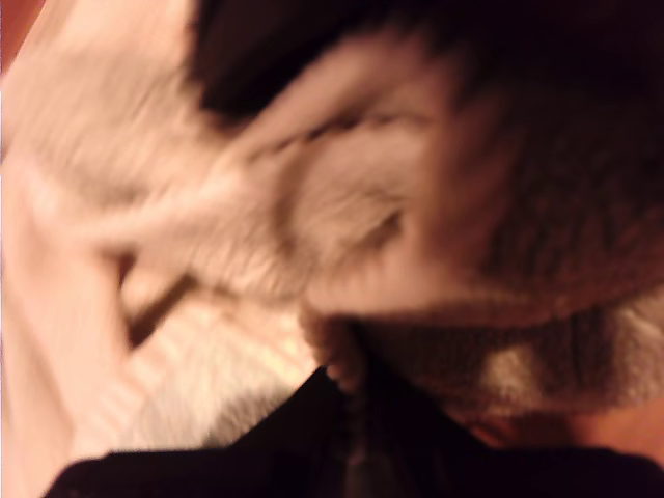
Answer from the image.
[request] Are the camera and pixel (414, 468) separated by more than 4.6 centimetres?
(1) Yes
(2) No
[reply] 1
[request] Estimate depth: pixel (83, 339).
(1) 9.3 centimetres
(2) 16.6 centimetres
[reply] 2
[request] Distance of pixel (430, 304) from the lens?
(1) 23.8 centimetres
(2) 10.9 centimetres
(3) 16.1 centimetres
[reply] 2
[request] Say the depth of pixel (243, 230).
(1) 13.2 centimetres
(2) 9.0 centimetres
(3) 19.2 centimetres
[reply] 1
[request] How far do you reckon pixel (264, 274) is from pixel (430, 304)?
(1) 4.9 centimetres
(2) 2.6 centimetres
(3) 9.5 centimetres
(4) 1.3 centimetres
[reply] 1
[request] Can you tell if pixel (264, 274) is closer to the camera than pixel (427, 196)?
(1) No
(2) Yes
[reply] 1
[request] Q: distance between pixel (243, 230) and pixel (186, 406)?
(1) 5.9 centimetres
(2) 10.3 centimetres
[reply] 1
